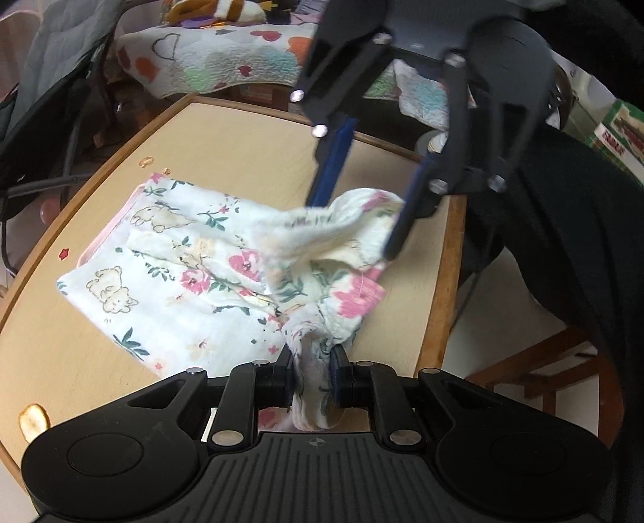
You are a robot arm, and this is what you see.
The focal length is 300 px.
If I'm looking through this camera, how far away is the spot at pixel (232, 192)?
[A] 0.262 metres [B] 0.463 metres
Answer: A
What's the depth to the spot at pixel (234, 165)?
[A] 0.134 metres [B] 0.281 metres
Answer: B
Does the spot at pixel (404, 406) lie beyond 0.1 metres of the camera?
[A] No [B] Yes
Answer: A
Compared with the spot at pixel (294, 158), is the spot at pixel (453, 61) closer to the camera?
[A] No [B] Yes
Answer: B
Give an estimate of the distance between the spot at pixel (234, 165) and the spot at pixel (404, 406).
[A] 0.274 metres [B] 0.522 metres
Answer: A
If I'm looking through this camera, how far away is the spot at pixel (349, 256)?
[A] 0.241 metres [B] 0.164 metres [C] 0.111 metres
Answer: B
Check whether the distance from the camera to the spot at pixel (257, 371) exceeds 0.2 metres.
[A] Yes [B] No
Answer: B
Estimate the real-world distance between the spot at pixel (294, 158) and the spot at pixel (453, 61).
[A] 0.097 metres [B] 0.142 metres [C] 0.209 metres [D] 0.066 metres
Answer: C
